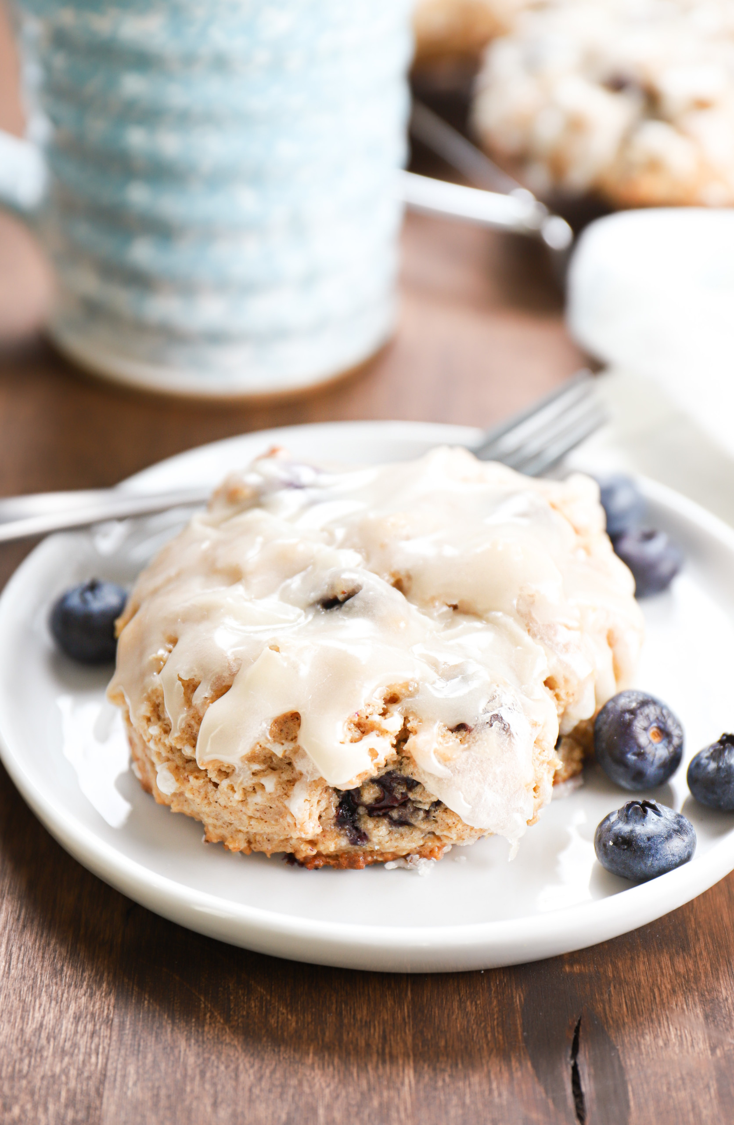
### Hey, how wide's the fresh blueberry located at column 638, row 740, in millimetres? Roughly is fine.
13 millimetres

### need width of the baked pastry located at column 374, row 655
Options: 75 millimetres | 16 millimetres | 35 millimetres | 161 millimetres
75 millimetres

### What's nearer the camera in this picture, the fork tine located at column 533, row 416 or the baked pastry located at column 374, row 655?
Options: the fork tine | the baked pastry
the baked pastry

